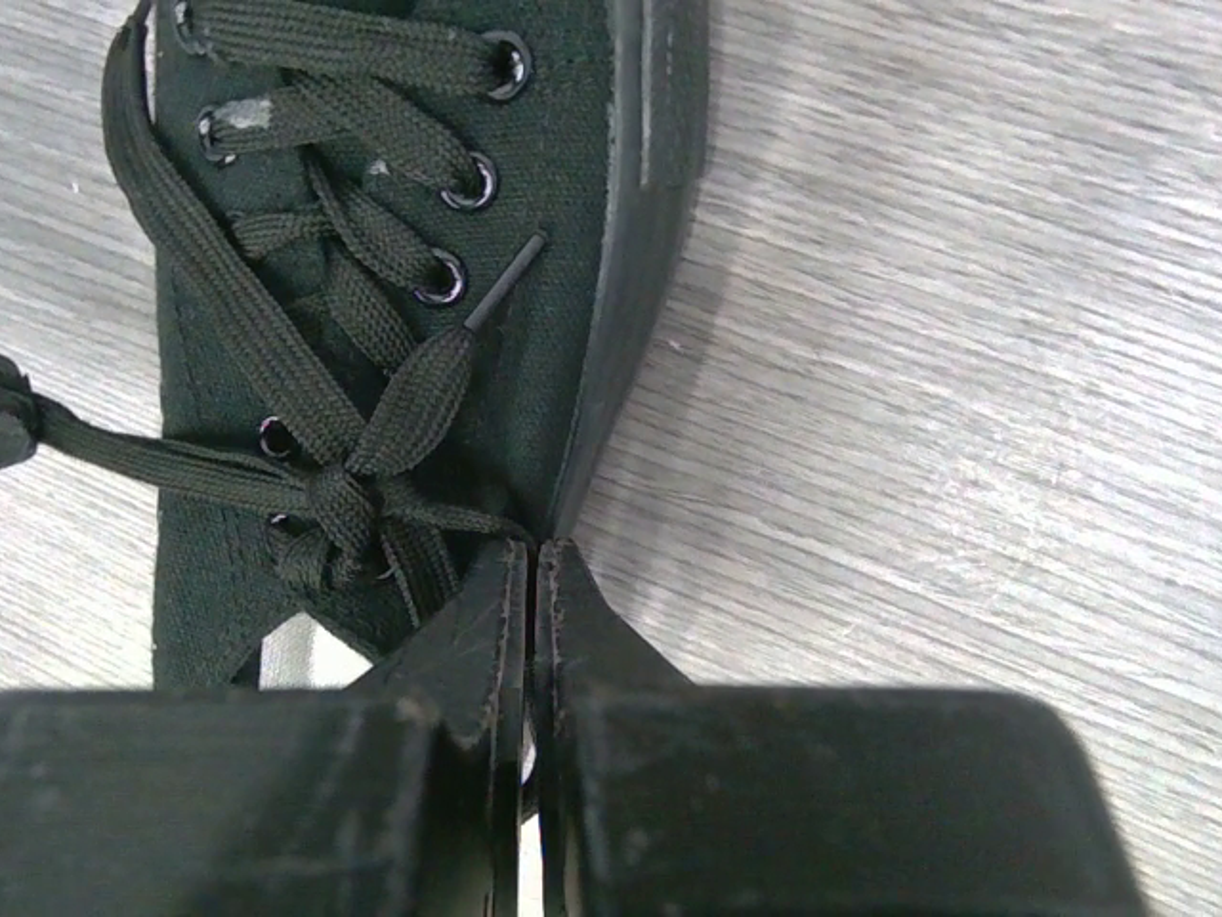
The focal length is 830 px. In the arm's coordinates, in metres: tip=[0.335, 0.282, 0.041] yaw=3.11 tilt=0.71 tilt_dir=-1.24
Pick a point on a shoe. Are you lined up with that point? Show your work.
Shoe: pixel (407, 167)
Spot straight below the gripper: (572, 514)
Error right in the image: about -0.013 m
Error up in the image: about 0.065 m
Image right, in the arm's axes = (cos(yaw), sin(yaw)) = (cos(3.11), sin(3.11)) = (-1.000, 0.032)
Image up, in the arm's axes = (-sin(yaw), cos(yaw)) = (-0.032, -1.000)
Move = error right * image right + error up * image up = -0.013 * (-1.000, 0.032) + 0.065 * (-0.032, -1.000) = (0.011, -0.065) m
Target = tip + move = (0.335, 0.282) + (0.011, -0.065) = (0.346, 0.217) m
Length of the move = sqrt(0.011^2 + (-0.065)^2) = 0.066 m
Lined up (within 0.02 m)? 0.066 >= 0.02, so no
